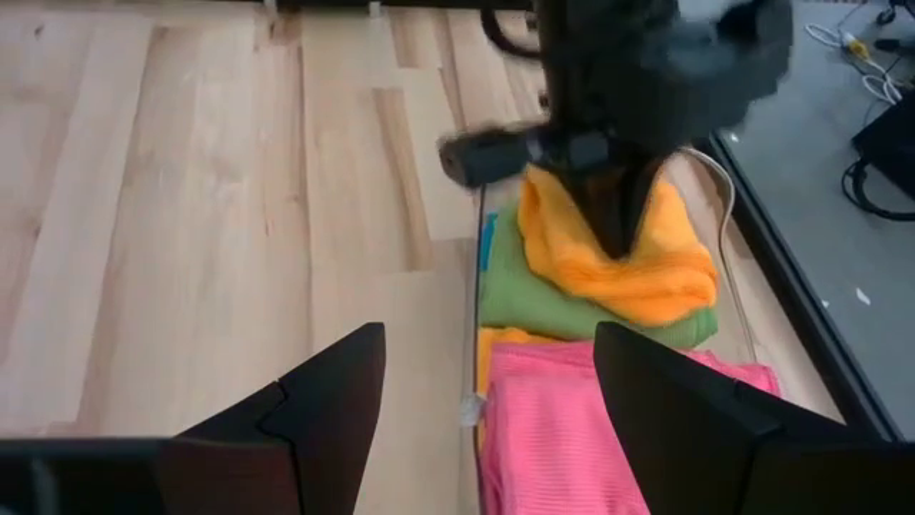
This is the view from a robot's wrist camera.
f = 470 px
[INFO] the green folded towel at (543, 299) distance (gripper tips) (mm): 183
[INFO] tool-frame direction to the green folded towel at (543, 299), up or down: down
